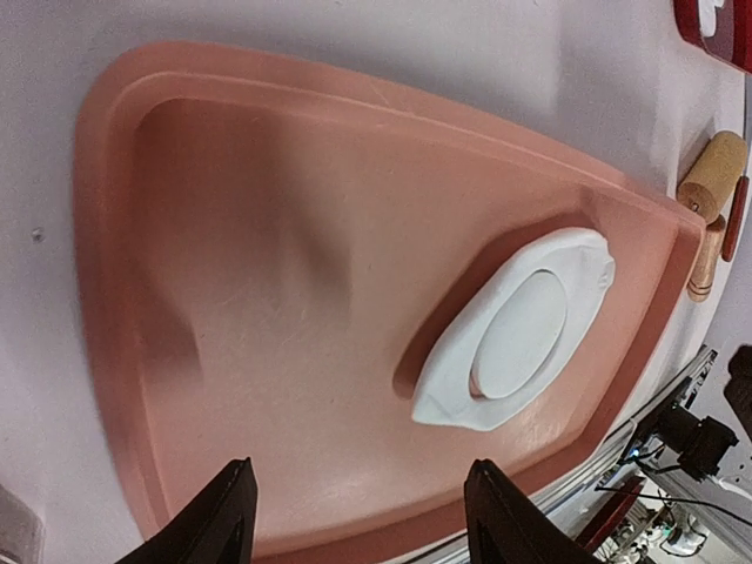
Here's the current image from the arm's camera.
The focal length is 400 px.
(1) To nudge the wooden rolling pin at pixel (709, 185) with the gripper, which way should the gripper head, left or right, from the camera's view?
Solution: right
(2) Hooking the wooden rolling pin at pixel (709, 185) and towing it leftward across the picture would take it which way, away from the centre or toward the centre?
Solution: toward the centre
